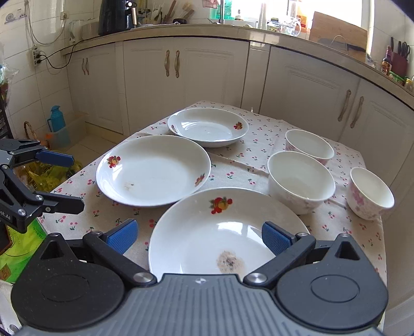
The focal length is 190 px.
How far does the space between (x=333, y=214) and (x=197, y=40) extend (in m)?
0.834

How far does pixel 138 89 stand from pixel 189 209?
1025mm

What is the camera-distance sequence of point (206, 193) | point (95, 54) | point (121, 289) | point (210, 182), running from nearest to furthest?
point (121, 289) → point (206, 193) → point (210, 182) → point (95, 54)

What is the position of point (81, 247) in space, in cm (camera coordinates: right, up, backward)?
(-5.7, -3.4, -7.5)

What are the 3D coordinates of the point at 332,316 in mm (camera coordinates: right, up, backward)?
(35, -37, -32)

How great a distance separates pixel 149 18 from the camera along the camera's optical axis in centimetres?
106.7

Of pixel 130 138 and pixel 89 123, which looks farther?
pixel 89 123

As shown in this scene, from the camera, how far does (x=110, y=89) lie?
112.5 centimetres

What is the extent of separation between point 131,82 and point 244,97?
2.249 feet

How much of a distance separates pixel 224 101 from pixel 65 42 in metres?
1.546

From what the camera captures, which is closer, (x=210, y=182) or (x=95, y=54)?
(x=210, y=182)

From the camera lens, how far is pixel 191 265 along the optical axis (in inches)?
7.65

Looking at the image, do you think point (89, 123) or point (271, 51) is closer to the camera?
point (271, 51)

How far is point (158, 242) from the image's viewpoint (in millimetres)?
191

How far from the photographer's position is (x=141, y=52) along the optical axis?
0.855 metres

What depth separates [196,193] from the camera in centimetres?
24.2

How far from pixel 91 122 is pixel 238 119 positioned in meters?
1.511

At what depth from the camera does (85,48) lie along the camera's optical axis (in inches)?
39.40

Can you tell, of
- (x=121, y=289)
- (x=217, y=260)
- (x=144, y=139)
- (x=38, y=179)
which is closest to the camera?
(x=121, y=289)

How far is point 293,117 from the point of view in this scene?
0.710 metres

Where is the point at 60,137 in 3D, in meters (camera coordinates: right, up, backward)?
(-1.127, 0.319, -1.242)

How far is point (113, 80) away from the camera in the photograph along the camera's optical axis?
3.497ft

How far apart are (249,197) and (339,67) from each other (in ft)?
2.220
